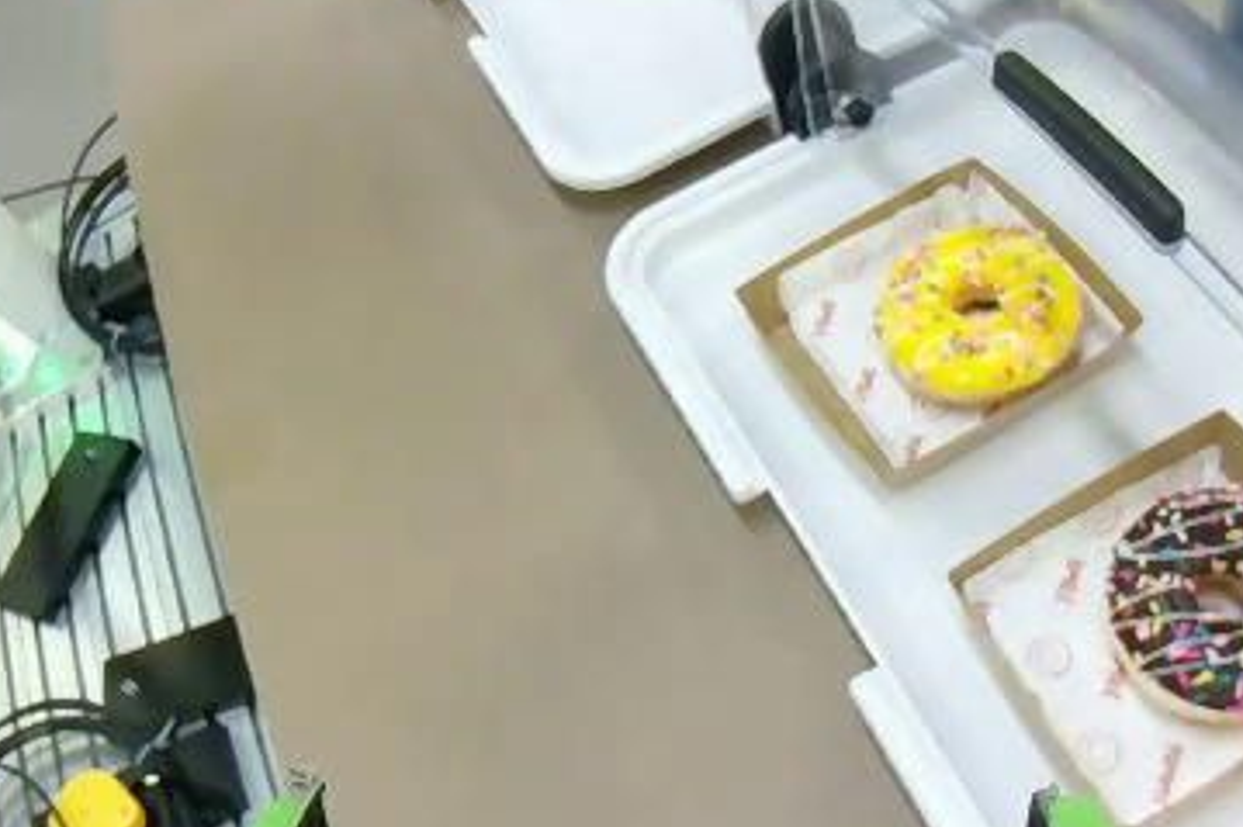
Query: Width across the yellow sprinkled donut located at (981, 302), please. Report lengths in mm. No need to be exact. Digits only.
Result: 92
